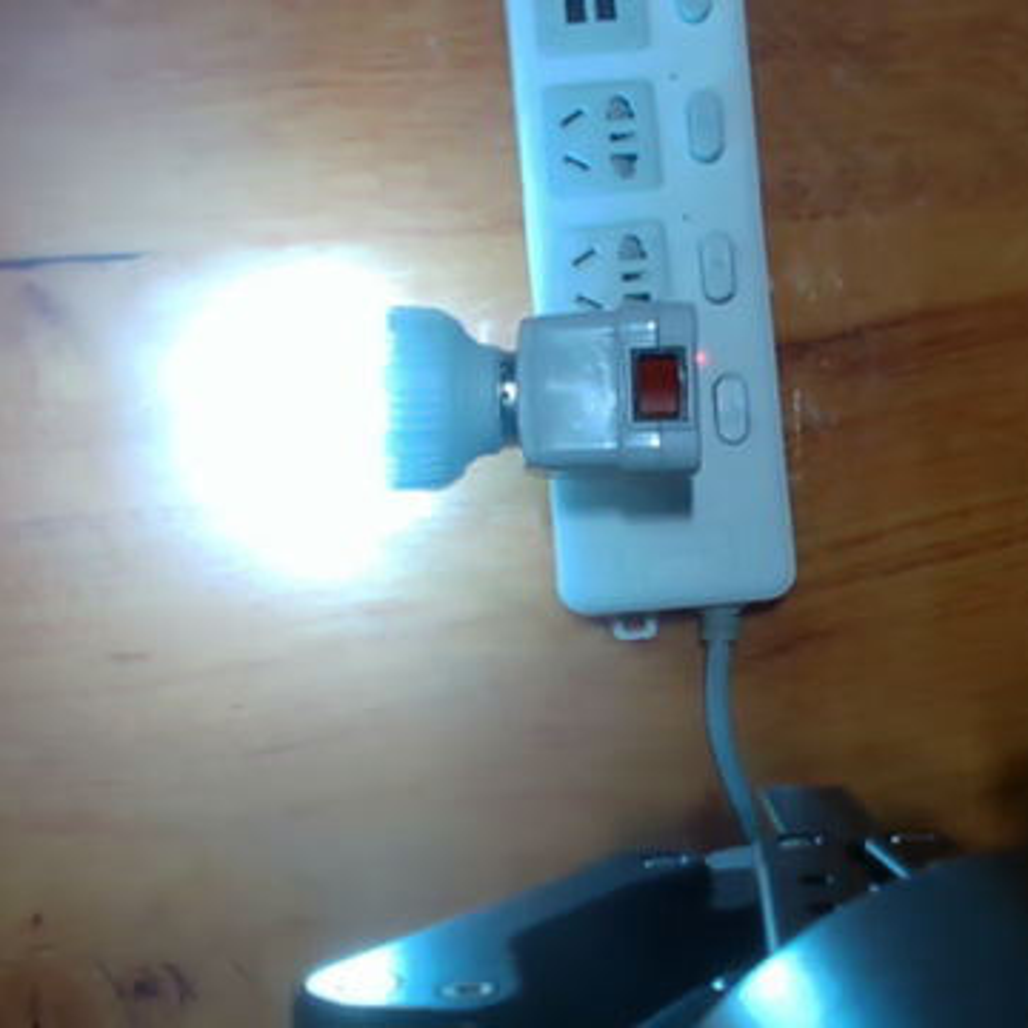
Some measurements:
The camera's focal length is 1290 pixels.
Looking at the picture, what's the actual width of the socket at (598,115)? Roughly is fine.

roughly 3 cm

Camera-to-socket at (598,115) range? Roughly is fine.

roughly 38 cm

